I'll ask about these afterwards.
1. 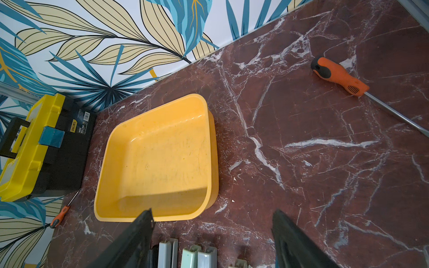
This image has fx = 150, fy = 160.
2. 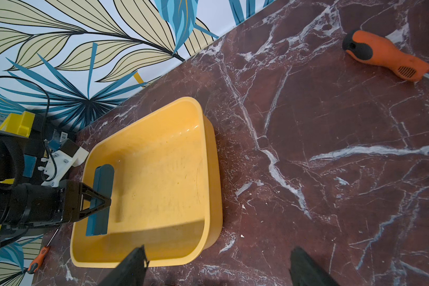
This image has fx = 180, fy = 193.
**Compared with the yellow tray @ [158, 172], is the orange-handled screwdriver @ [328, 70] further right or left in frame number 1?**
right

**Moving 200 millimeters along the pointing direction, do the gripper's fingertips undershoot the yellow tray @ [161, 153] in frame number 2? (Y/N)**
Y

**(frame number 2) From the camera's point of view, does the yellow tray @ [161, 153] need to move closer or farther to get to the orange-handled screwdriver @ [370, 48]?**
closer

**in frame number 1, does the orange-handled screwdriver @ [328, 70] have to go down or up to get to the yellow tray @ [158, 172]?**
down

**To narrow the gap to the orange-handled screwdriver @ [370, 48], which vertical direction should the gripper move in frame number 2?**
up

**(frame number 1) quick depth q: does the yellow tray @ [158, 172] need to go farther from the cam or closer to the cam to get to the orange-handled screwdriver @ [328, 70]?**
closer

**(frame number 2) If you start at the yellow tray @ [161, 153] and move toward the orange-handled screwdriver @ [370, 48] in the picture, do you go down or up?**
up

